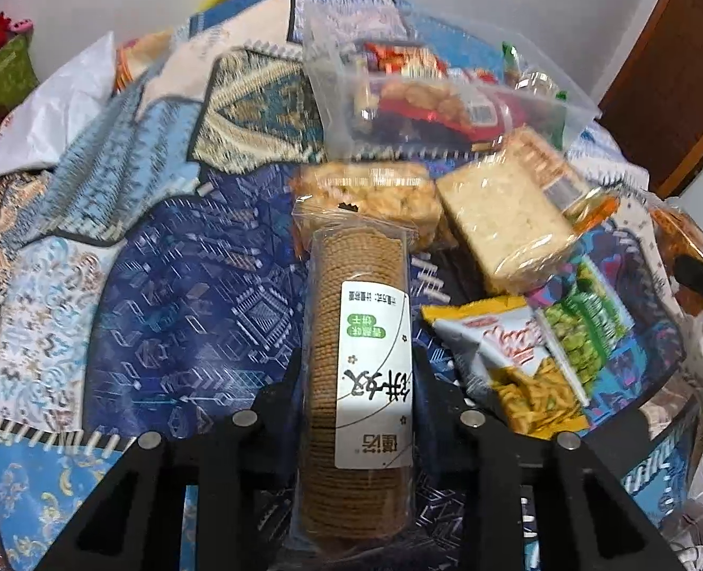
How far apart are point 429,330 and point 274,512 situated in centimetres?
10.7

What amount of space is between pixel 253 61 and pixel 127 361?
0.306 m

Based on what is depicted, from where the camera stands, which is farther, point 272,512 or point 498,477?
point 272,512

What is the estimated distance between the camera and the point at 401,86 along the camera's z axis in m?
0.171

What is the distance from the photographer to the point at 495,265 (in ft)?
0.475

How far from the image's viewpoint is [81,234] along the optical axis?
0.586 ft

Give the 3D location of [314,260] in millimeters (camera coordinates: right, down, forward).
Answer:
(-15, -10, 127)

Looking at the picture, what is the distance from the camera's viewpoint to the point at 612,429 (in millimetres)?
126

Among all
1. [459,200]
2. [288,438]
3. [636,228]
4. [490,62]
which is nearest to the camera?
[288,438]

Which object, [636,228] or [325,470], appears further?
[636,228]

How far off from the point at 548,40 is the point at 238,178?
1898 mm

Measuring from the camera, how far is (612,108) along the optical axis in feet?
4.362

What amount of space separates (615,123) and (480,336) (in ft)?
7.402

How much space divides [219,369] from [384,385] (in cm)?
7.9

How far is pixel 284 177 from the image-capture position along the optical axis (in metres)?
0.209

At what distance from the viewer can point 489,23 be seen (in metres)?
1.059

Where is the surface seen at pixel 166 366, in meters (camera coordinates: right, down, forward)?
(-0.090, 0.040, 0.137)

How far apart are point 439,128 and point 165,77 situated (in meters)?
0.295

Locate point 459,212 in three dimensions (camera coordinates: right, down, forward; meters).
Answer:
(0.057, -0.038, 0.162)

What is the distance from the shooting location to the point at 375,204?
157 mm

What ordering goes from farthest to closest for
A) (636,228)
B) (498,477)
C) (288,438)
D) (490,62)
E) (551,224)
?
(490,62) → (636,228) → (551,224) → (288,438) → (498,477)

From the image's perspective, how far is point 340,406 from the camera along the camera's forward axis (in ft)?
0.298

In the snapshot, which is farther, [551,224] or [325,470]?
[551,224]
